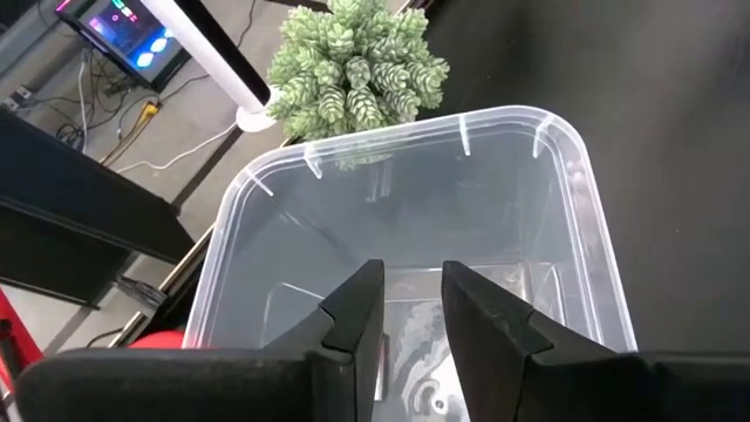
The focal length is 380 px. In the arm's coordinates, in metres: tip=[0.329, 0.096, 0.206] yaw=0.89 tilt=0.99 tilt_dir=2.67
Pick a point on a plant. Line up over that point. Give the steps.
Plant: at (350, 65)
Spot straight below the gripper: (480, 394)
Gap right in the picture ≈ -0.051 m
Gap up in the picture ≈ 0.207 m
Picture right, in the arm's axes = (cos(yaw), sin(yaw)) = (cos(0.89), sin(0.89)) = (0.629, 0.777)
Picture up, in the arm's axes = (-sin(yaw), cos(yaw)) = (-0.777, 0.629)
Move = gap right · picture right + gap up · picture up = -0.051 · (0.629, 0.777) + 0.207 · (-0.777, 0.629) = (-0.193, 0.091) m
Goal = tip + move = (0.329, 0.096) + (-0.193, 0.091) = (0.136, 0.187) m
Length of the move = √((-0.193)² + 0.091²) = 0.213 m
Lined up before the move (within 0.02 m)? 0.213 ≥ 0.02, so no
